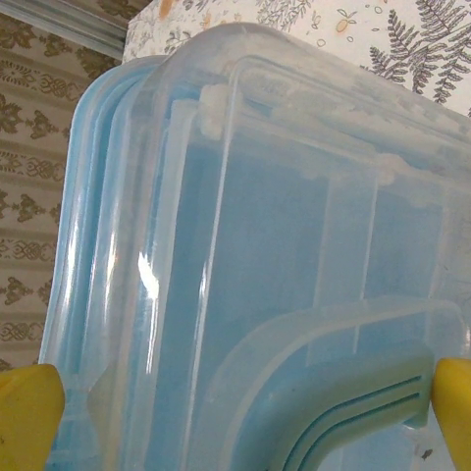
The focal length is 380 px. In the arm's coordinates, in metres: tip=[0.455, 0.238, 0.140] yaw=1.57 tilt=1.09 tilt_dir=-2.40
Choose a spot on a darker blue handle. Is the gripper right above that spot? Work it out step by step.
Darker blue handle: pixel (357, 402)
Spot straight below the gripper: (247, 381)
Gap right in the image ≈ 0.016 m
Gap up in the image ≈ -0.005 m
Image right, in the arm's axes = (cos(yaw), sin(yaw)) = (cos(1.57), sin(1.57)) = (0.001, 1.000)
Image up, in the arm's axes = (-sin(yaw), cos(yaw)) = (-1.000, 0.001)
Move = gap right × image right + gap up × image up = 0.016 × (0.001, 1.000) + (-0.005) × (-1.000, 0.001) = (0.005, 0.016) m
Goal = tip + move = (0.455, 0.238) + (0.005, 0.016) = (0.460, 0.254) m
Distance to move = √(0.005² + 0.016²) = 0.017 m
Lined up (within 0.02 m)? 0.017 < 0.02, so yes
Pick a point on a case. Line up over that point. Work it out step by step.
Case: pixel (318, 196)
Spot straight below the gripper: (247, 381)
Gap right in the image ≈ 0.017 m
Gap up in the image ≈ 0.045 m
Image right, in the arm's axes = (cos(yaw), sin(yaw)) = (cos(1.57), sin(1.57)) = (0.001, 1.000)
Image up, in the arm's axes = (-sin(yaw), cos(yaw)) = (-1.000, 0.001)
Move = gap right × image right + gap up × image up = 0.017 × (0.001, 1.000) + 0.045 × (-1.000, 0.001) = (-0.045, 0.017) m
Goal = tip + move = (0.455, 0.238) + (-0.045, 0.017) = (0.410, 0.255) m
Distance to move = √((-0.045)² + 0.017²) = 0.048 m
Lined up before the move (within 0.02 m)? 0.048 ≥ 0.02, so no
